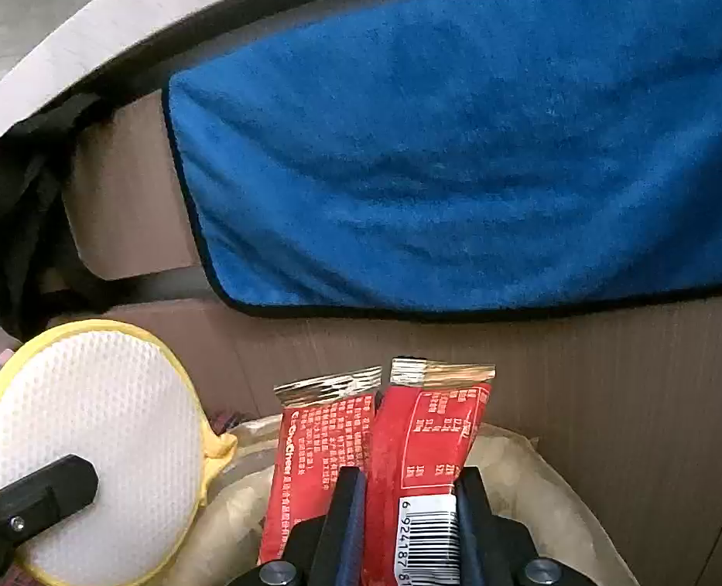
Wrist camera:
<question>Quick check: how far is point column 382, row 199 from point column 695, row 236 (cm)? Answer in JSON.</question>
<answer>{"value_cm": 15.9}</answer>
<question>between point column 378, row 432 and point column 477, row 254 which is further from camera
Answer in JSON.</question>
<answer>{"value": "point column 477, row 254"}</answer>
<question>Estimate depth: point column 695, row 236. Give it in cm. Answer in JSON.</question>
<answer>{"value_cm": 18.8}</answer>
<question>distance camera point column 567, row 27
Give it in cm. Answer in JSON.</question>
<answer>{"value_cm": 17.8}</answer>
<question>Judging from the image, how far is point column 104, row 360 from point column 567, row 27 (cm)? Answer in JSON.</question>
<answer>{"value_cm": 23.7}</answer>
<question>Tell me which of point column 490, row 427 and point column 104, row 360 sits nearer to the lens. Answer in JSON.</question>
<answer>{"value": "point column 104, row 360"}</answer>
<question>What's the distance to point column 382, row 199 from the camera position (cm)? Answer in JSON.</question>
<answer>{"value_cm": 24.2}</answer>
